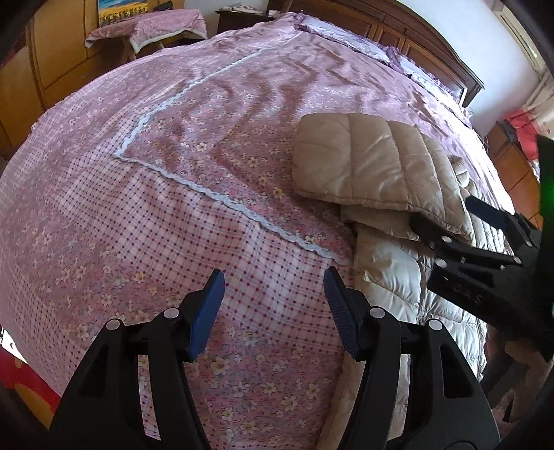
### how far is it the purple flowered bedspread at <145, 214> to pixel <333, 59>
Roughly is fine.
80 cm.

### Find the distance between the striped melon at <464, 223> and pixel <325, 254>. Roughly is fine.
Not visible.

